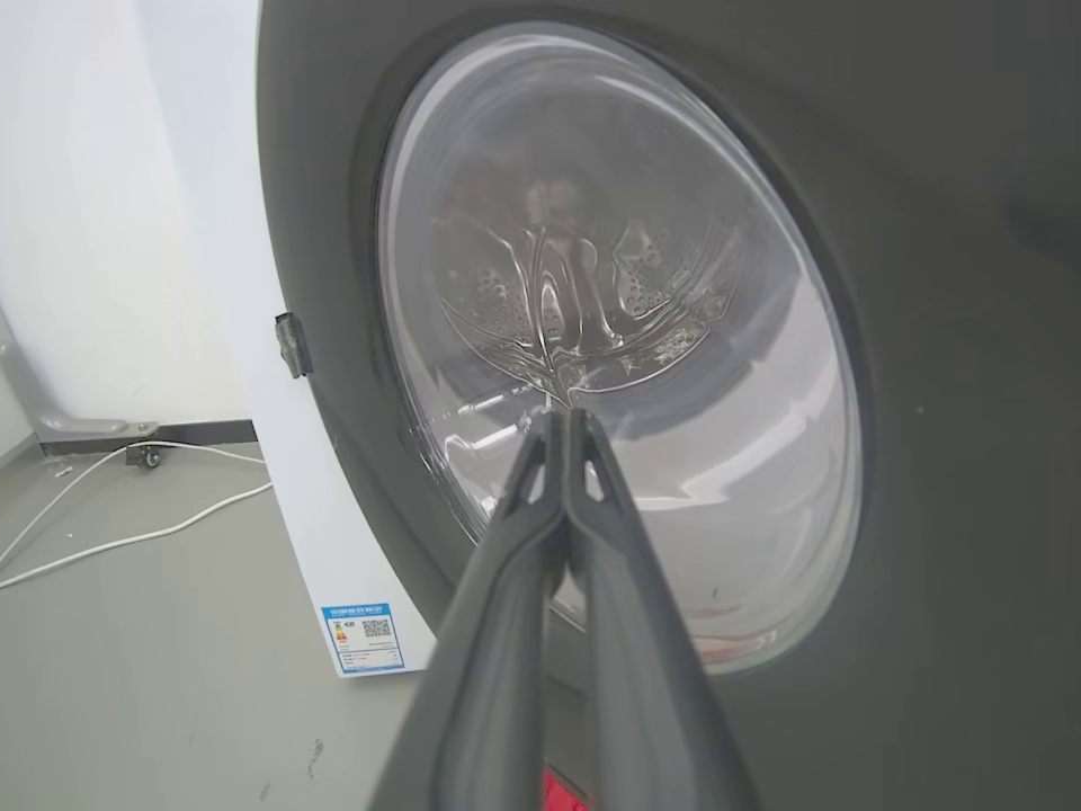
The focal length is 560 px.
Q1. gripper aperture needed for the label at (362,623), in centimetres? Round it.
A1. 7 cm

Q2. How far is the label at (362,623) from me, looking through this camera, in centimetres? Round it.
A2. 58 cm

